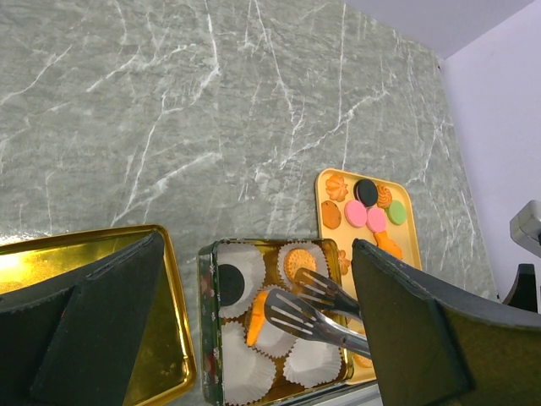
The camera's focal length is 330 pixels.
1. Copying the photo's arrangement of the orange cookie at 331,216 and the black cookie at 230,277 onto a shelf, which side would the orange cookie at 331,216 occupy, right or left?
right
2. If the yellow tray at 164,368 were dragged vertically to the bottom of the photo, would the bottom-right quarter contain it?
no
3. If the orange cookie at 331,216 and the black cookie at 230,277 exchange spots in this image, where does the orange cookie at 331,216 sit relative to the black cookie at 230,277, right or left?
left
